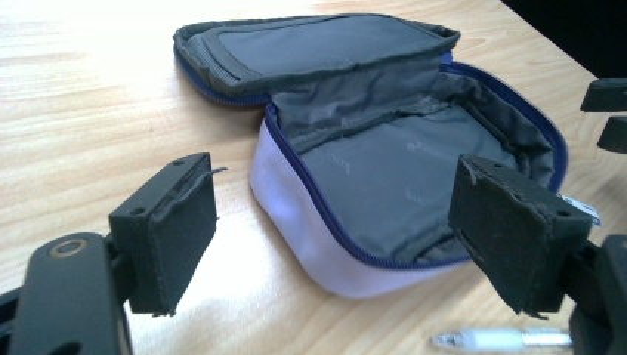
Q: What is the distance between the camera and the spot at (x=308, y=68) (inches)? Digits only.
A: 7.8
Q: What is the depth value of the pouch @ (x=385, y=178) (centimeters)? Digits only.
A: 21.0
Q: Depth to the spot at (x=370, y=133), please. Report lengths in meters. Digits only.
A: 0.230
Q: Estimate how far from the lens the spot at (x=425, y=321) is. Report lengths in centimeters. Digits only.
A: 17.2
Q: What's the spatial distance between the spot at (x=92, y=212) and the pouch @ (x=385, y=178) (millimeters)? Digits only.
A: 164
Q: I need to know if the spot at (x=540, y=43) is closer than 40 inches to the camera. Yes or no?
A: Yes
